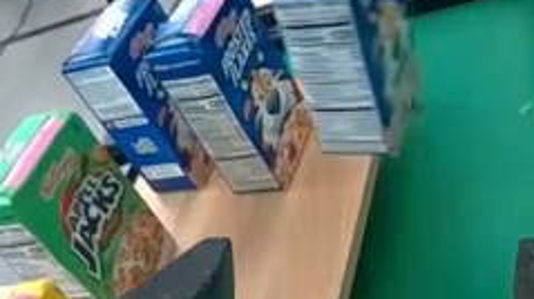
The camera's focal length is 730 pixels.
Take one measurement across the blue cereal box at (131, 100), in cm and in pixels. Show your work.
Actual size ≈ 13.0 cm
Opposite edges: (104, 11), (159, 191)
Size in pixels = √((159 - 104)² + (191 - 11)²) = 188 px
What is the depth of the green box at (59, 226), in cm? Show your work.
Actual size ≈ 7.9 cm
Opposite edges: (16, 270), (117, 169)
Size in pixels = √((117 - 16)² + (270 - 169)²) = 143 px
Distance = focal length · actual size / size in pixels = 730 · 7.9 / 143 = 40.3 cm
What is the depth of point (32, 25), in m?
3.486
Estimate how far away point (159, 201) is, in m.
0.522
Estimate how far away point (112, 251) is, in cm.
42.1
